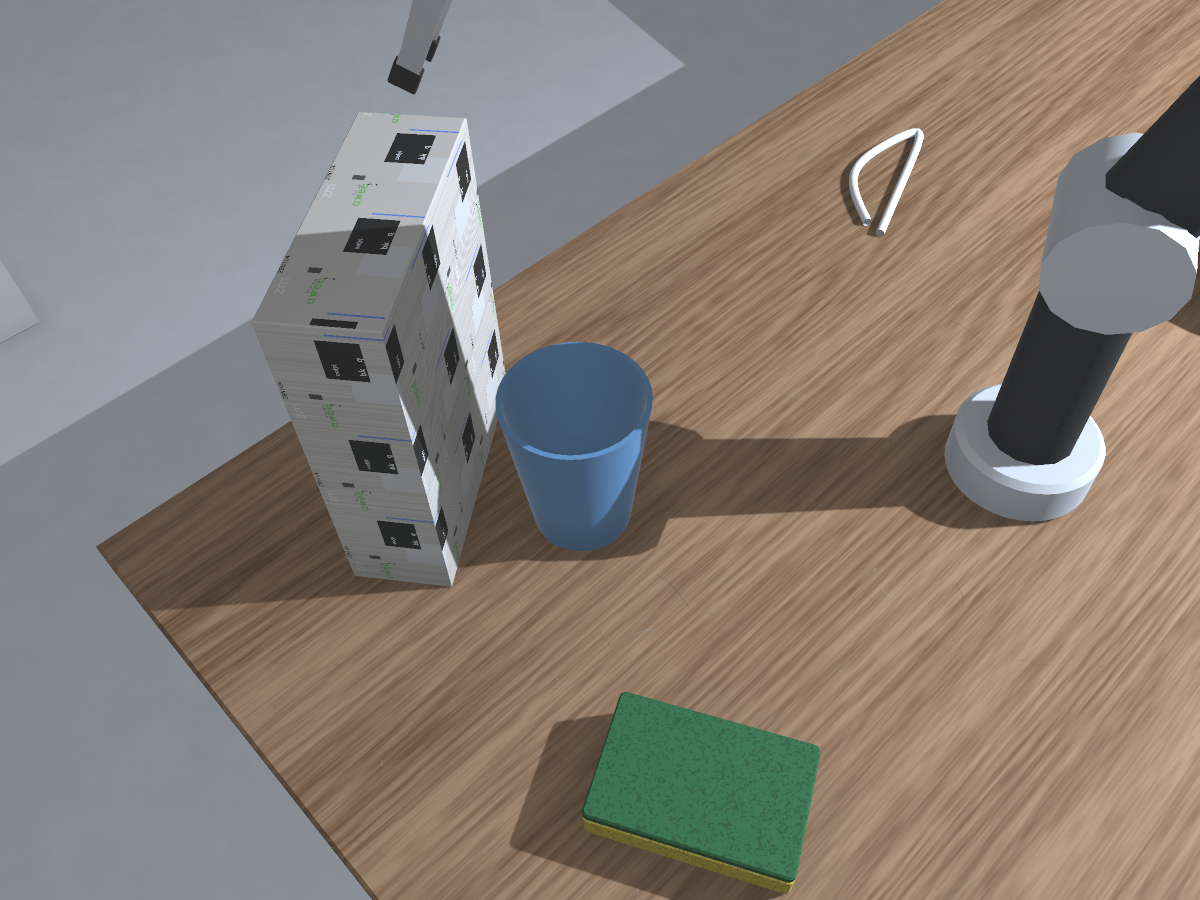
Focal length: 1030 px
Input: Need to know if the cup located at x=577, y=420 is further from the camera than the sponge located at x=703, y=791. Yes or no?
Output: Yes
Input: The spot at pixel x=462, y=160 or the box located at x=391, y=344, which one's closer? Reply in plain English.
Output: The box located at x=391, y=344, I think.
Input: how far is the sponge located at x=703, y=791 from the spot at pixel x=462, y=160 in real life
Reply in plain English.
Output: It's about 342 mm.
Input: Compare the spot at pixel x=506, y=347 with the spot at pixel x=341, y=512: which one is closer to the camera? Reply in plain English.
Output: The spot at pixel x=341, y=512 is nearer the lens.
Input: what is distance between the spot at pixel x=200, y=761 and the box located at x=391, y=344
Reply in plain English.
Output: It comes to 1086 mm.
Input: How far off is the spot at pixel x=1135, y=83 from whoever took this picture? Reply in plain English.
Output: That's 903 mm.
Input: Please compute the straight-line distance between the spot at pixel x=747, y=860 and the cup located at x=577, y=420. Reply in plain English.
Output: About 264 mm.
